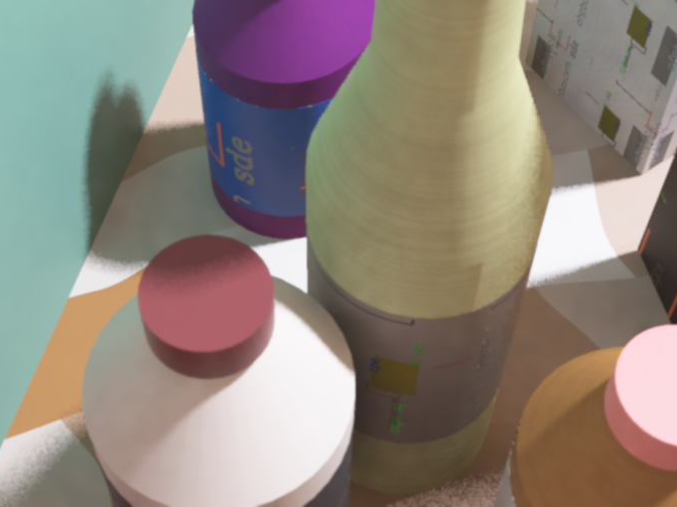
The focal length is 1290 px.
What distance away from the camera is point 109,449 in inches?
12.08

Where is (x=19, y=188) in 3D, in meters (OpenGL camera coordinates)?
(-0.095, 0.019, -0.383)

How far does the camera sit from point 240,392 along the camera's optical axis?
29.2cm

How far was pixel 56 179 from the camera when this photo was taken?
412mm

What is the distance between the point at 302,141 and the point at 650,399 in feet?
0.56

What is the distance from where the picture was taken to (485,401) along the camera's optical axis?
0.38m

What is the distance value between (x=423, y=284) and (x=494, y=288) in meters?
0.02

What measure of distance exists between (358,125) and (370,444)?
0.13m

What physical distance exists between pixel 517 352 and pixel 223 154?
121 millimetres

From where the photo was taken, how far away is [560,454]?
30.8 cm

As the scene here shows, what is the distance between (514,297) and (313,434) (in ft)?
0.21

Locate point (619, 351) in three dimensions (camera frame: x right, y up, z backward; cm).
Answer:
(7.1, -2.5, -32.9)

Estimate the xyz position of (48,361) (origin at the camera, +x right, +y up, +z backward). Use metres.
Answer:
(-0.099, -0.037, -0.437)

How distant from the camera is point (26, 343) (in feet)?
1.38

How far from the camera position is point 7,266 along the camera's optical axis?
0.39m

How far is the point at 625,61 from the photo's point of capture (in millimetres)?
454

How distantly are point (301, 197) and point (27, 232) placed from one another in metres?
0.10

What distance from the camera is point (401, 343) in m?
0.33
